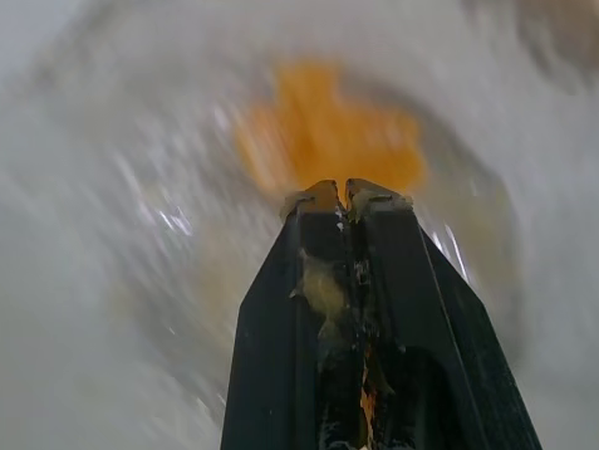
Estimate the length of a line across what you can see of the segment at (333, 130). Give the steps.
True size ~ 6.7 cm
Opposite edges: (234, 130), (421, 130)
Apparent size = 421 - 234 = 187 px
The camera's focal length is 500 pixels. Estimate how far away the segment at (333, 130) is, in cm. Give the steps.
Distance from the camera = focal length * true size / apparent size = 500 * 6.7 / 187 = 17.9 cm
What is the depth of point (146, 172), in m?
0.18
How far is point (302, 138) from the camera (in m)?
0.17
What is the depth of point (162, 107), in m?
0.18
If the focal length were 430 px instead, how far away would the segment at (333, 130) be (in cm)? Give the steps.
Distance from the camera = focal length * true size / apparent size = 430 * 6.7 / 187 = 15.4 cm
